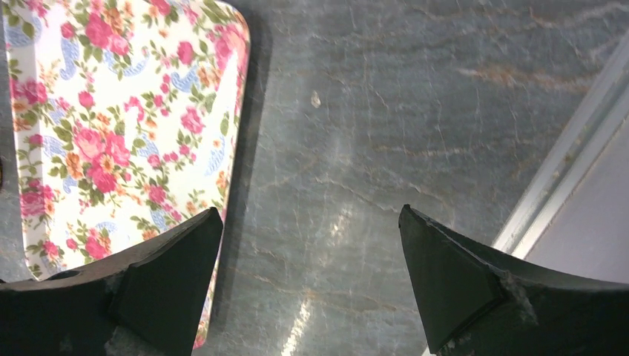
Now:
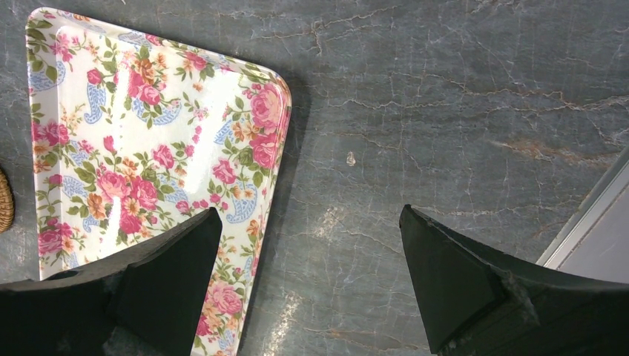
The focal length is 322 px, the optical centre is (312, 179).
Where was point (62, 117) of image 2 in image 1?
[40, 75]
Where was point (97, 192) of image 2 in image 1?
[75, 151]
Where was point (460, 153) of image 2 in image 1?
[428, 85]
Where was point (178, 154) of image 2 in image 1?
[148, 105]
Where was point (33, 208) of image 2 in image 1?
[16, 170]
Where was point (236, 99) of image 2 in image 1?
[200, 42]
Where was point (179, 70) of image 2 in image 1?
[145, 17]
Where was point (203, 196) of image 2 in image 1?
[173, 148]
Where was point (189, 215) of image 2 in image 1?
[161, 170]
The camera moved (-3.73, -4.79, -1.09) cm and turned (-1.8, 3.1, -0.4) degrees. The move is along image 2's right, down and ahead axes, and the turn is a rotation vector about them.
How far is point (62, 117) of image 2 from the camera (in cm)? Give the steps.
Same point in image 1: (40, 75)
Lens distortion: small
With the camera's turn undone = (40, 75) rotated by (1.8, -3.1, 0.4) degrees = (6, 56)
Disparity in y = 56 − 117 = -61 px
Pixels from centre = 56 − 179 = -123 px
Depth = (focal length × move down − pixels from centre × move ahead) / disparity = (322 × (-4.79) − (-123) × (-1.09)) / (-61) = (-1542.38 − 134.07) / (-61) = -1676.45 / (-61) = 27.5 cm
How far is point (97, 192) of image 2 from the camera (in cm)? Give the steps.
Same point in image 1: (75, 151)
Lens distortion: small
With the camera's turn undone = (75, 151) rotated by (1.8, -3.1, 0.4) degrees = (46, 138)
Disparity in y = 138 − 192 = -54 px
Pixels from centre = 138 − 179 = -41 px
Depth = (focal length × move down − pixels from centre × move ahead) / disparity = (322 × (-4.79) − (-41) × (-1.09)) / (-54) = (-1542.38 − 44.69) / (-54) = -1587.07 / (-54) = 29.4 cm
